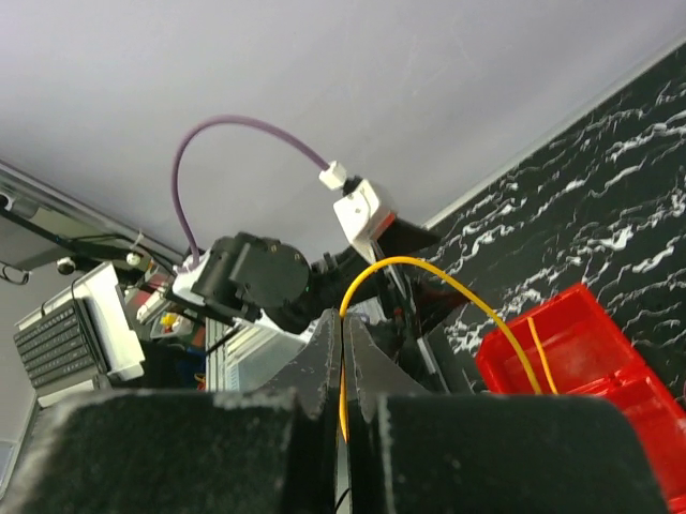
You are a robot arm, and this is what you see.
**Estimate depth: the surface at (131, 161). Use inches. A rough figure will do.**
Its depth is about 27 inches.

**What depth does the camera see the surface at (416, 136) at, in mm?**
Approximately 757 millimetres.

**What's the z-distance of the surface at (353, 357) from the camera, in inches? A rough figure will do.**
4 inches, roughly.

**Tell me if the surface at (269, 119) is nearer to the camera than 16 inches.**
No

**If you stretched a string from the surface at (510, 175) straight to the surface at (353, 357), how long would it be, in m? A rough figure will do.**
About 0.75 metres apart.

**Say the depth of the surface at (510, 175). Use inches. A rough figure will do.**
Roughly 30 inches from the viewpoint.

